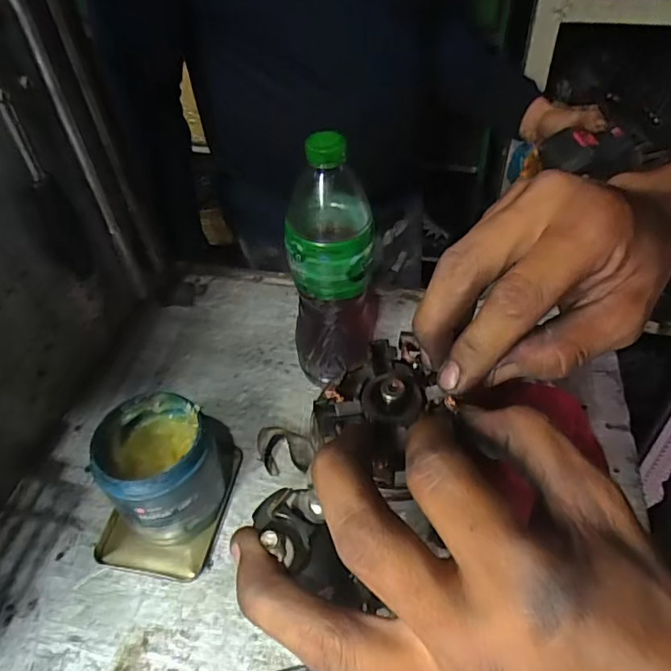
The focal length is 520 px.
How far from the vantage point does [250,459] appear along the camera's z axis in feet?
1.690

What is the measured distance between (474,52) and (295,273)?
52.5 cm

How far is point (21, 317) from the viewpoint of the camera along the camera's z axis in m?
0.482

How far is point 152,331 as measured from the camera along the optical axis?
638mm

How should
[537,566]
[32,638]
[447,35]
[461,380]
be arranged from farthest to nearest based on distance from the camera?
[447,35], [32,638], [461,380], [537,566]

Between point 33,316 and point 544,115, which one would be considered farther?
point 544,115

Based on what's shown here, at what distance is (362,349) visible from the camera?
0.516m

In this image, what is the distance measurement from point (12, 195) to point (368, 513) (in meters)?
0.447

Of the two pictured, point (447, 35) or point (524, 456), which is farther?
point (447, 35)

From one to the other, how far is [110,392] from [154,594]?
0.234m

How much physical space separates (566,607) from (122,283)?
587 mm

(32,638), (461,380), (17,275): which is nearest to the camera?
(461,380)

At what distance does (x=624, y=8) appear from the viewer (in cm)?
70.9

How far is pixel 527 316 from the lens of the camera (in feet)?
0.648

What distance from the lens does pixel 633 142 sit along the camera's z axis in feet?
2.006

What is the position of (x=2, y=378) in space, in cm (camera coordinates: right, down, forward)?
(-29.8, 3.8, 47.6)

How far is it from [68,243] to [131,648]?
0.371 meters

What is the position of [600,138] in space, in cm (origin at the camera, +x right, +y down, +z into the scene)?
(33.1, -24.7, 62.9)

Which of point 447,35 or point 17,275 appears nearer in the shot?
point 17,275

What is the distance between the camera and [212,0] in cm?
62.5

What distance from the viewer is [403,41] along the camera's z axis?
26.31 inches

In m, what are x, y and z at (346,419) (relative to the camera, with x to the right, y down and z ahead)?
(0.005, 0.036, 0.224)

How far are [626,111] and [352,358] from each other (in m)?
0.920
